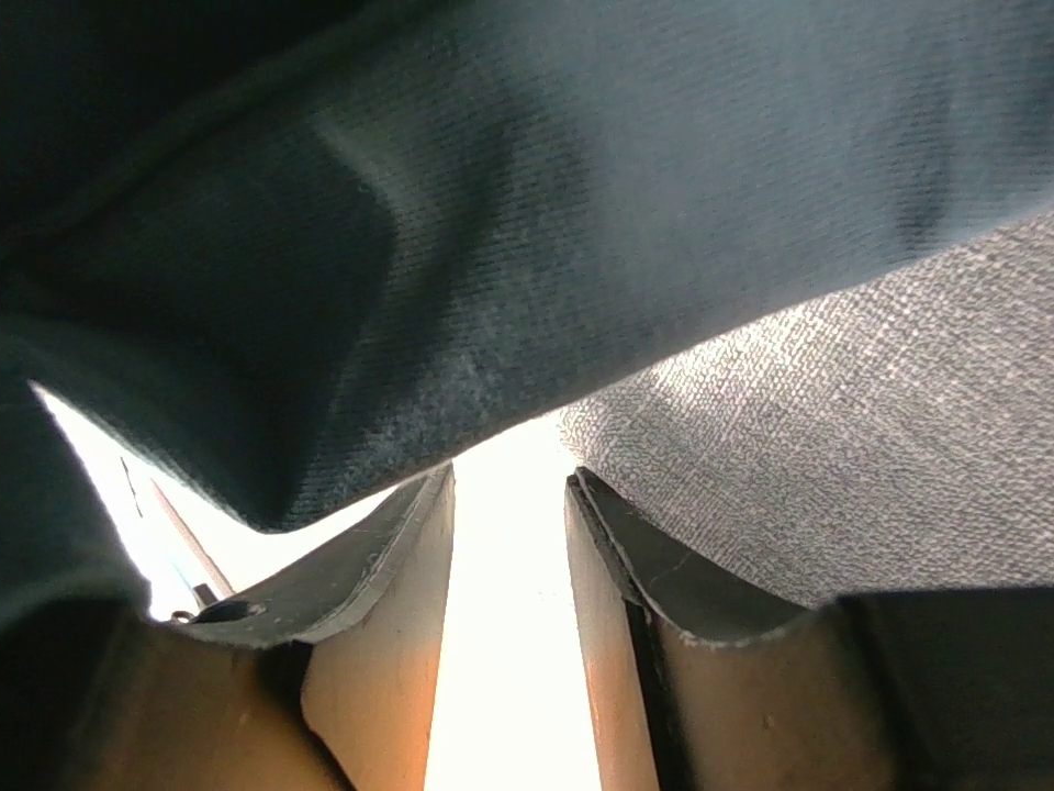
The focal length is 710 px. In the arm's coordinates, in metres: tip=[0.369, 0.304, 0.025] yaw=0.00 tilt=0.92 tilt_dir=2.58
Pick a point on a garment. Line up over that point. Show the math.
Garment: at (325, 251)
Where the gripper would land: (563, 452)
Gap right in the image ≈ 0.026 m (measured in the arm's xy plane; from this camera angle, the point appears left of the landing spot)
Gap up in the image ≈ 0.061 m
Image right, in the arm's axes = (cos(yaw), sin(yaw)) = (cos(0.00), sin(0.00)) = (1.000, 0.000)
Image up, in the arm's axes = (-sin(yaw), cos(yaw)) = (0.000, 1.000)
Move = gap right × image right + gap up × image up = 0.026 × (1.000, 0.000) + 0.061 × (0.000, 1.000) = (0.026, 0.061) m
Target = tip + move = (0.369, 0.304) + (0.026, 0.061) = (0.395, 0.365) m
Distance to move = √(0.026² + 0.061²) = 0.066 m
Lined up before the move (within 0.02 m)? 0.066 ≥ 0.02, so no
